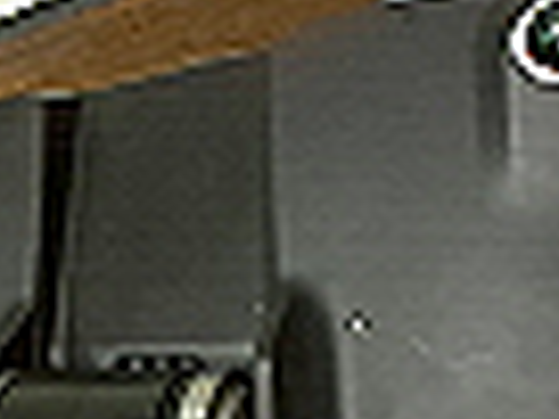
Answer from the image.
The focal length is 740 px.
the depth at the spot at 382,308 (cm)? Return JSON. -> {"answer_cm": 46}
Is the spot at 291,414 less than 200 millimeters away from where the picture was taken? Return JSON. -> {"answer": false}
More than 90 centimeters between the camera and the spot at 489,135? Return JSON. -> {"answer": false}
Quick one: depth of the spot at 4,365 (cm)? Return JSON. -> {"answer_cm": 53}
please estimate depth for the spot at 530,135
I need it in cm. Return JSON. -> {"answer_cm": 46}
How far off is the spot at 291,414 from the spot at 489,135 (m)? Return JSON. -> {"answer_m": 0.20}
